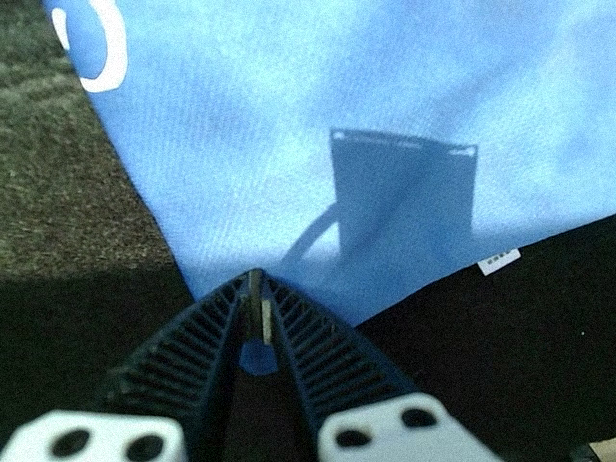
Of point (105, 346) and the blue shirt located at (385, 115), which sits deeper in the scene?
Point (105, 346) is the farther one.
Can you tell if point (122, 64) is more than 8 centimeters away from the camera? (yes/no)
yes
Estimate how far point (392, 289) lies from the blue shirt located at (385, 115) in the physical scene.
Approximately 5.5 centimeters.
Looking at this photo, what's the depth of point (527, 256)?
I'd estimate 15.6 centimeters.
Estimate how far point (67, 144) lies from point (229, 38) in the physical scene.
I'd say 5.7 centimeters.
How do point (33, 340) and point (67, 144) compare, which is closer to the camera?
That's point (67, 144).
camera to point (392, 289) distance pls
Looks like 14.1 centimeters.
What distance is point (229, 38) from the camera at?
11.5 centimeters, roughly.
